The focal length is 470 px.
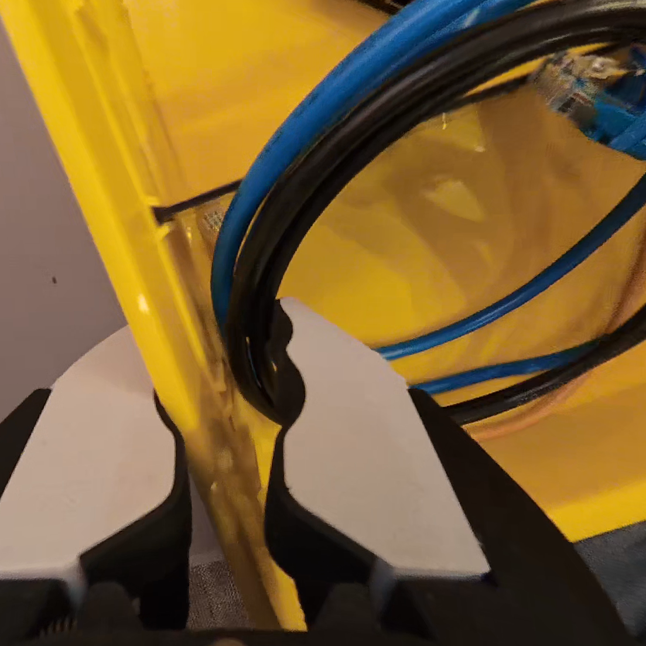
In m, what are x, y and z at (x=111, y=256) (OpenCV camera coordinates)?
(-0.038, -0.012, 0.078)

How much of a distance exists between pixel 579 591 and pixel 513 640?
0.01 m

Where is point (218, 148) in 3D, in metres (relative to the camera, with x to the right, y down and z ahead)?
(-0.040, -0.063, 0.168)

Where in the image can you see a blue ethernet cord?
(347, 83)

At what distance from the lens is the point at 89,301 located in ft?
0.57

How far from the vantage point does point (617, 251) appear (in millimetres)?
216

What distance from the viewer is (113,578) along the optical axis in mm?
59

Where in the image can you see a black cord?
(464, 43)

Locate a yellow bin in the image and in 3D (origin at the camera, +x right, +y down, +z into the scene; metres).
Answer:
(47, 36), at (-0.045, -0.047, 0.071)

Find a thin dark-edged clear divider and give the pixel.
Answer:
[187, 203]

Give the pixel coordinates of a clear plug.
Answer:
(570, 91)

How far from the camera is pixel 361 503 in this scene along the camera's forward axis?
7.2 cm

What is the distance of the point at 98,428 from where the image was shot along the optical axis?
0.252ft

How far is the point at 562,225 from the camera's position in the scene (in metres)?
0.21

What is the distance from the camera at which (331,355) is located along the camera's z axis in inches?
4.10

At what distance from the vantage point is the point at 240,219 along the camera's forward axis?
0.343 ft

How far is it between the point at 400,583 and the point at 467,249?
6.15 inches
